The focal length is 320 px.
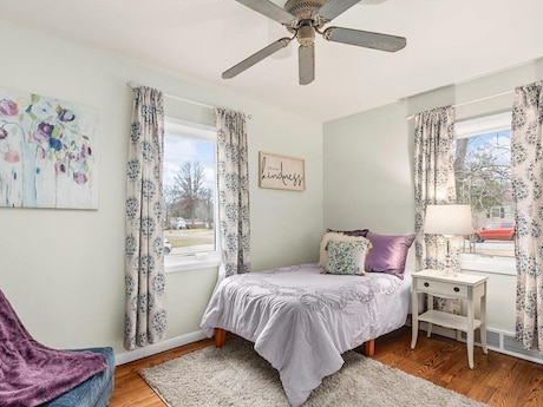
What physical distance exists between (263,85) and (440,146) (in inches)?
72.7

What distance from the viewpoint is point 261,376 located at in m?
2.38

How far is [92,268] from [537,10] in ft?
11.5

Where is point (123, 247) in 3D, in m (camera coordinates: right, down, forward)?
(-1.23, 0.36, 2.57)

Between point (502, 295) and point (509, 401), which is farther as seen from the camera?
point (502, 295)

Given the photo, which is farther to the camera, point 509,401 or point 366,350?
point 366,350

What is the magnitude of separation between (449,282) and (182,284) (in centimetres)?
233

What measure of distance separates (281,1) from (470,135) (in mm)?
2374

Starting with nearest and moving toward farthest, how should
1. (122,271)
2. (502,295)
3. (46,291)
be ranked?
(46,291) < (122,271) < (502,295)

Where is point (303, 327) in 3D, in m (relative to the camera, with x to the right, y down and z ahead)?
(0.20, 0.82, 2.16)

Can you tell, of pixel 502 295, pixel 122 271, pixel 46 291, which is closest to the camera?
pixel 46 291

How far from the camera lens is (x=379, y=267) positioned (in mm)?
3278

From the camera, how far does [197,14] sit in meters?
2.05

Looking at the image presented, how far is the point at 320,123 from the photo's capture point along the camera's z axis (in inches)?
177

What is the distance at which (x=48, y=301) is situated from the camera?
2.17 meters

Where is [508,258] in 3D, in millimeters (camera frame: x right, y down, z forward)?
(2121, 504, 3129)

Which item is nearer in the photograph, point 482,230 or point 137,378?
point 137,378

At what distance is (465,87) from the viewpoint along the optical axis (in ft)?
10.7

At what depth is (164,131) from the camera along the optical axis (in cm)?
292

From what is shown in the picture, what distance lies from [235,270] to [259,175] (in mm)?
1118

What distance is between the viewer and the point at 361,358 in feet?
9.12

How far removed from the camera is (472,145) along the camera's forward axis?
3358 millimetres

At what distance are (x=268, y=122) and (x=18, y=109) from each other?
2435 millimetres
